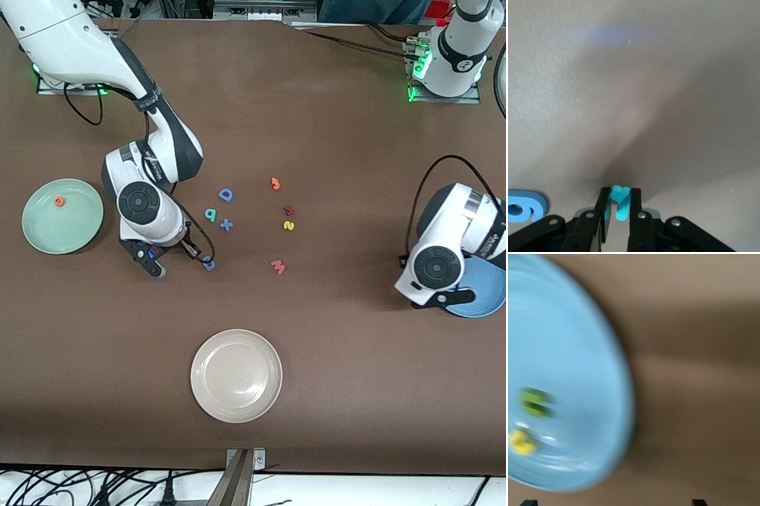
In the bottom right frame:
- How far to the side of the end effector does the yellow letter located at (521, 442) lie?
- left by 0.095 m
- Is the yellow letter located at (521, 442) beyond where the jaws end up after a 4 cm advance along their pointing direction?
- yes
